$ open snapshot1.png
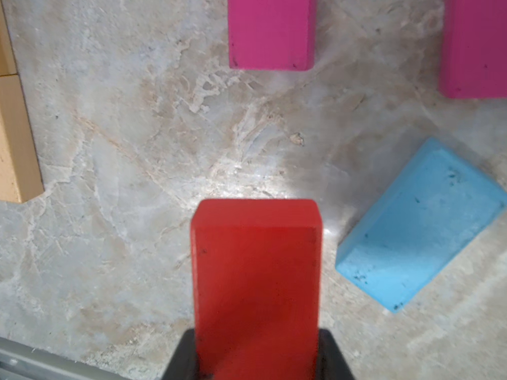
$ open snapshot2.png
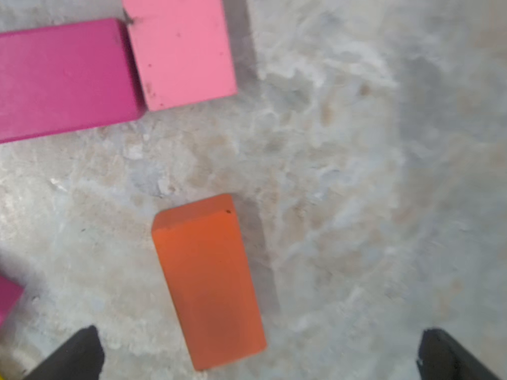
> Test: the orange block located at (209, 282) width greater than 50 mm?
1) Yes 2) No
2) No
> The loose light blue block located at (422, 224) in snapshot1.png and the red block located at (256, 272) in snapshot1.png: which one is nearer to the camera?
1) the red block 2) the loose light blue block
1) the red block
